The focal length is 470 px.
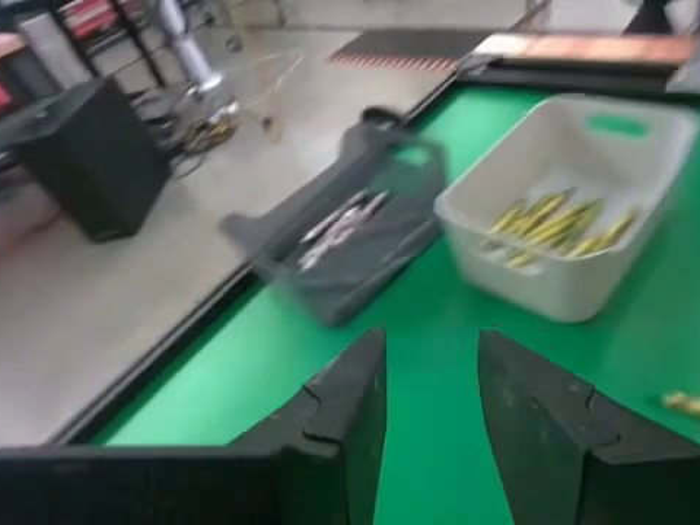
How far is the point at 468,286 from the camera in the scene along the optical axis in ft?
1.343

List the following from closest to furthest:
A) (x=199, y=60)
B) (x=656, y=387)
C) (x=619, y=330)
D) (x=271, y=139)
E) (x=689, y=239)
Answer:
(x=656, y=387), (x=619, y=330), (x=689, y=239), (x=271, y=139), (x=199, y=60)

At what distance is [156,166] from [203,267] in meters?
0.908

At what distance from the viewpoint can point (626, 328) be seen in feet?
1.092

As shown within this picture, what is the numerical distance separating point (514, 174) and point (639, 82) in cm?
25.5

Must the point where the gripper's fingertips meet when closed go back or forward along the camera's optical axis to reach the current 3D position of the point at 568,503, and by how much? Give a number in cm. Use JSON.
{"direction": "back", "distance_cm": 4.7}

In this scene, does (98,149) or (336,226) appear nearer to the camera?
(336,226)

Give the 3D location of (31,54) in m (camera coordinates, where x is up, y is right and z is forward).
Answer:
(1.024, -1.563, 2.460)

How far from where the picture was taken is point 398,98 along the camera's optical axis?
2596mm

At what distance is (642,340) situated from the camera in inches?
12.69

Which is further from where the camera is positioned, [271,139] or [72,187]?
[271,139]

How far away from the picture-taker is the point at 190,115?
318.3 centimetres

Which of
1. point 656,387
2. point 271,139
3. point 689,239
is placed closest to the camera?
point 656,387

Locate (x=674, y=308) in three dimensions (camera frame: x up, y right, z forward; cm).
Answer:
(-3.4, 24.3, 33.2)

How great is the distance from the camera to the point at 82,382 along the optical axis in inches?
67.87

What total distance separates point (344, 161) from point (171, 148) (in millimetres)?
2640

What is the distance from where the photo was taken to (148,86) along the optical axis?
3528mm

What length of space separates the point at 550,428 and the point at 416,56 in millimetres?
3161

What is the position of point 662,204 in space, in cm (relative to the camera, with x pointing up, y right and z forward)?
(4.7, 25.5, 36.3)

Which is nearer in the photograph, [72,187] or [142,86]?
[72,187]

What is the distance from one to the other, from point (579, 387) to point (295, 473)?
0.180ft

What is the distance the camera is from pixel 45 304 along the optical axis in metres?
2.143

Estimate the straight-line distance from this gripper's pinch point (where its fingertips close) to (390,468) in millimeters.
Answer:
240

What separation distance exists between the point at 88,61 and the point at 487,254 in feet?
10.651

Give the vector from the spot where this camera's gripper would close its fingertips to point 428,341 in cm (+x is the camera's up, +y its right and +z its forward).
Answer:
(-4.5, 4.4, 27.2)

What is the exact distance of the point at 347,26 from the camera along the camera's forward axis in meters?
3.687

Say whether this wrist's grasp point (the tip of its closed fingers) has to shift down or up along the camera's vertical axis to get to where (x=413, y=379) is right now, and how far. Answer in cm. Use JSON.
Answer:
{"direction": "down", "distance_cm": 7.0}
